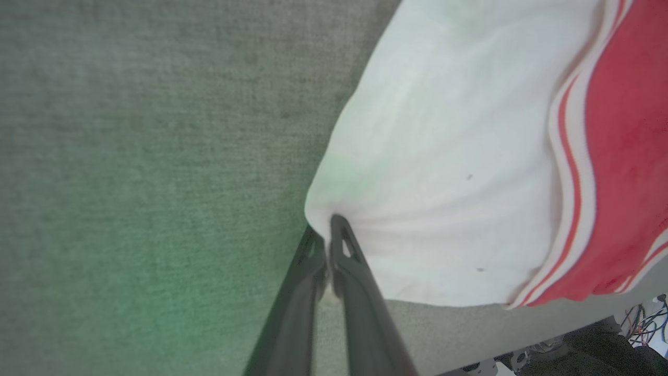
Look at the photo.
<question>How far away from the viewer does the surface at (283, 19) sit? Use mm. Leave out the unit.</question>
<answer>68</answer>
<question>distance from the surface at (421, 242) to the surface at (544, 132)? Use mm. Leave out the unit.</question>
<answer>70</answer>
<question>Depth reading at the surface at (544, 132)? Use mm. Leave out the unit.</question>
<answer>106</answer>
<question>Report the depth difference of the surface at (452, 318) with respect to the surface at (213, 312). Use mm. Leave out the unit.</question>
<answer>51</answer>
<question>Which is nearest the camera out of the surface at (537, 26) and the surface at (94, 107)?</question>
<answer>surface at (94, 107)</answer>
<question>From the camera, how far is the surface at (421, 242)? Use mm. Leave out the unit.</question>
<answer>106</answer>
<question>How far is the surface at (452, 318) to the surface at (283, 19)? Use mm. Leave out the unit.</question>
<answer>166</answer>
